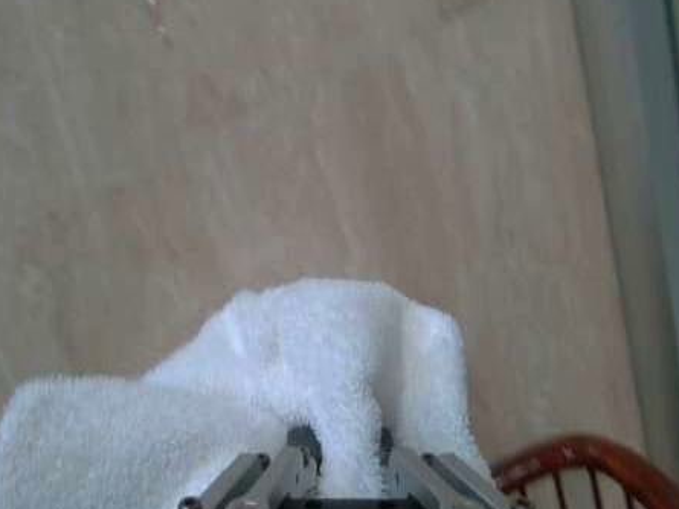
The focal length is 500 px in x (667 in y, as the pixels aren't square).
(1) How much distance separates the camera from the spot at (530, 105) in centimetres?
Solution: Approx. 34.8cm.
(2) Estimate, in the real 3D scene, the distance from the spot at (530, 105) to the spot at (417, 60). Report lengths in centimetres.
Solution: Approx. 8.4cm.
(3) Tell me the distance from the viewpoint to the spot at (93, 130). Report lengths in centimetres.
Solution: Approx. 29.3cm.
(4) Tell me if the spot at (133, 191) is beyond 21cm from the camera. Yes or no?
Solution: Yes.
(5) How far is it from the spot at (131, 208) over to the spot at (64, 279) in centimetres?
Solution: Approx. 5.4cm.
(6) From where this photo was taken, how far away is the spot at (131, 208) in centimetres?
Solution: Approx. 30.1cm.
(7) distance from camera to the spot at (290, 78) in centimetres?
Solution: Approx. 31.5cm.
